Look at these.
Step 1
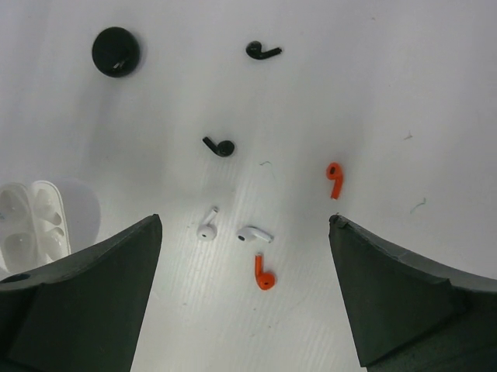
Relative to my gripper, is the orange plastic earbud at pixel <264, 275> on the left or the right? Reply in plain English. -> Right, that's it.
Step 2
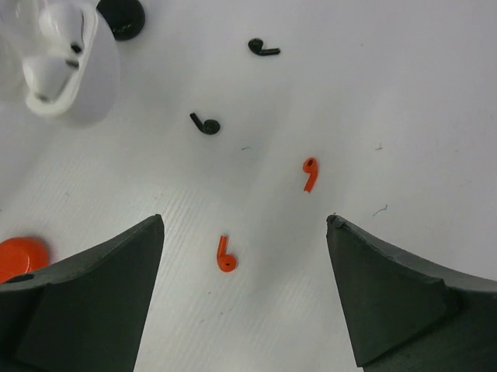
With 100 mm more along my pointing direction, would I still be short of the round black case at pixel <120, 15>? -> yes
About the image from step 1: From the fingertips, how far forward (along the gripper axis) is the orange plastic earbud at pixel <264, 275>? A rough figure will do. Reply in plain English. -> 29 mm along the approach axis.
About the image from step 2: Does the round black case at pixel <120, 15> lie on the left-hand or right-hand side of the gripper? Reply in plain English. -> Left, that's it.
